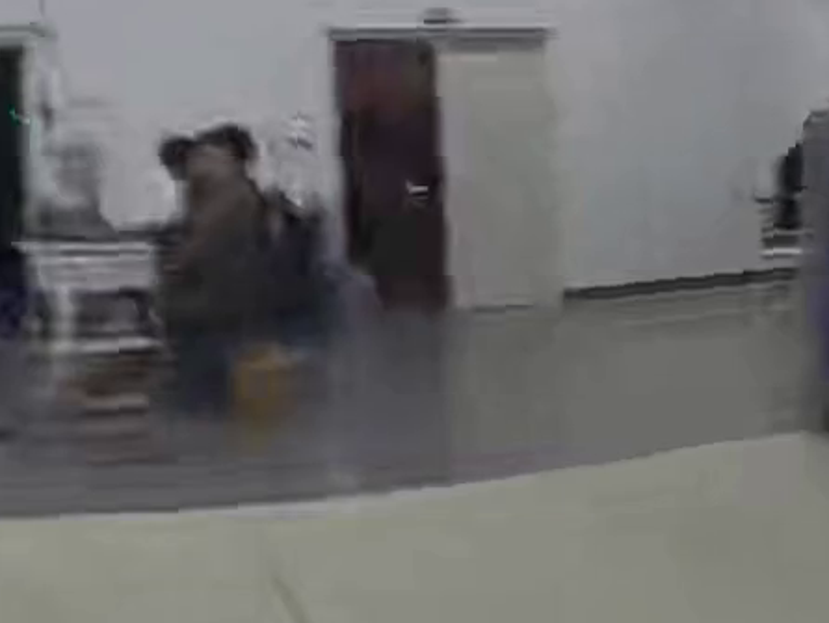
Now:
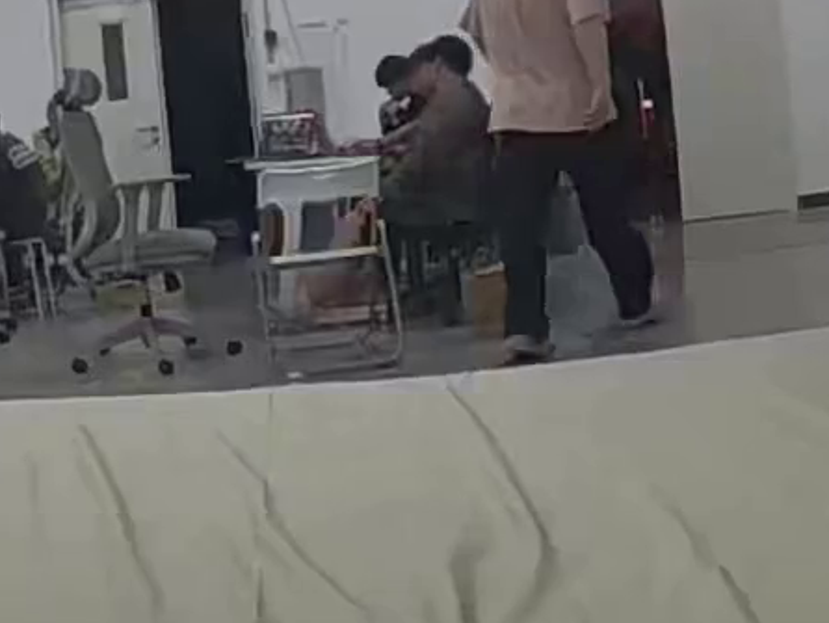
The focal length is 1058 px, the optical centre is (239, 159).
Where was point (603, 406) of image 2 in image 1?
[398, 558]
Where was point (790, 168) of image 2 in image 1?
[558, 263]
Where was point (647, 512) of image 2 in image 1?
out of view
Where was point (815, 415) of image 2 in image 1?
[602, 569]
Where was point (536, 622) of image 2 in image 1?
out of view
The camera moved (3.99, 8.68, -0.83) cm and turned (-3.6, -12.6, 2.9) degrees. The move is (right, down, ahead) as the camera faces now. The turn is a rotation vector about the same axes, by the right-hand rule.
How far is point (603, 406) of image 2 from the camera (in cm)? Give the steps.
In image 1: (398, 558)
Lens distortion: too large to triangulate
Depth by eye ≈ 112.6 cm
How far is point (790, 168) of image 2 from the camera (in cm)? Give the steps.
In image 1: (558, 263)
Lens distortion: too large to triangulate
Depth by eye ≈ 696.2 cm
